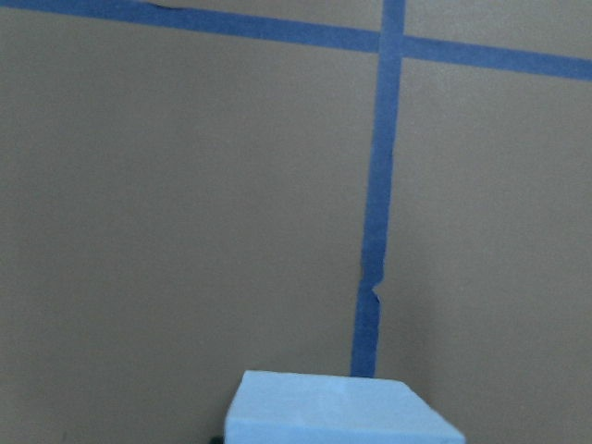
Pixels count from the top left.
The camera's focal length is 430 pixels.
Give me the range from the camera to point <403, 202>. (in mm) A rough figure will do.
174

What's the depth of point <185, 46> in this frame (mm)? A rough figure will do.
177

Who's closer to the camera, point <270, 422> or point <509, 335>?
point <270, 422>

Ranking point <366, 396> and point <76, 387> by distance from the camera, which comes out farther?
point <76, 387>

